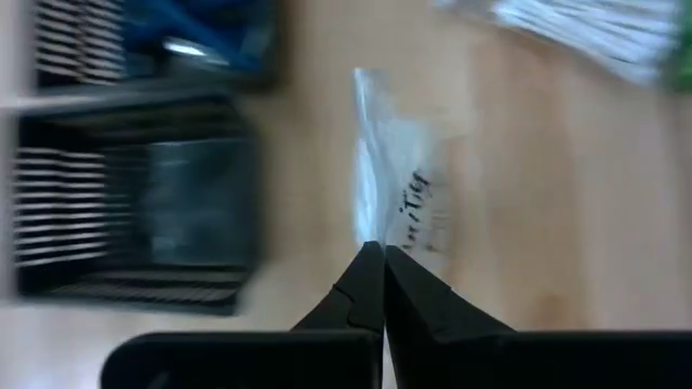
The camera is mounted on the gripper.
7.3 centimeters — is the surface at (224,303) closer than that to the camera? -> Nope
How far is the surface at (560,123) from me, looking through this camera? Give it in cm. -> 18.2 centimeters, roughly.
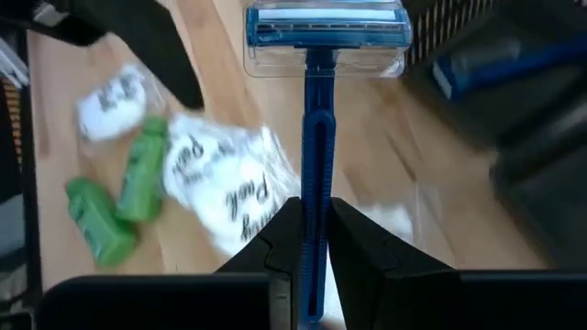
30 centimeters — is the surface at (548,85) closer than that to the camera? -> Yep
How far is the surface at (58,60) from me, looking through this camera? Give it in cm. -> 39.1 centimeters, roughly.
